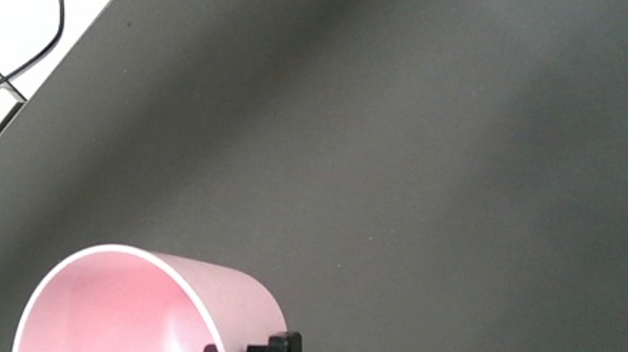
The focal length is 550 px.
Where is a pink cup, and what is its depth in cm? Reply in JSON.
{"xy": [117, 325], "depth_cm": 21.3}
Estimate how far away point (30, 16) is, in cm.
61.9
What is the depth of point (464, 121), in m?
0.535
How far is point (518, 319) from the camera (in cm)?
53.6
